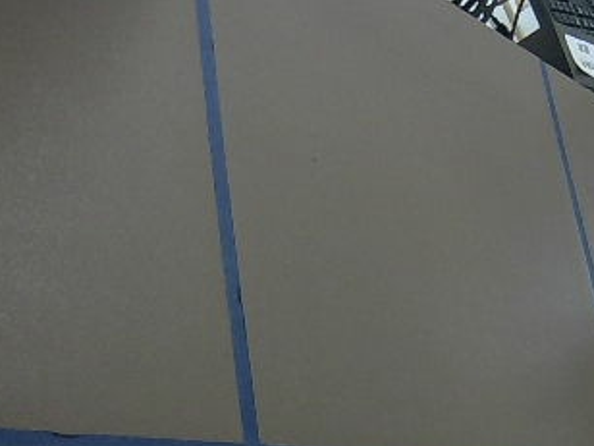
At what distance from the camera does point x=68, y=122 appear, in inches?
17.3
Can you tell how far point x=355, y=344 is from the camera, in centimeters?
51.0
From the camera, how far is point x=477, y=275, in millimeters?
627
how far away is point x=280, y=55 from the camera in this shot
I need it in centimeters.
57.6
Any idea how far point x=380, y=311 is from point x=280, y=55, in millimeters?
173
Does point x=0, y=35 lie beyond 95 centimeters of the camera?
no
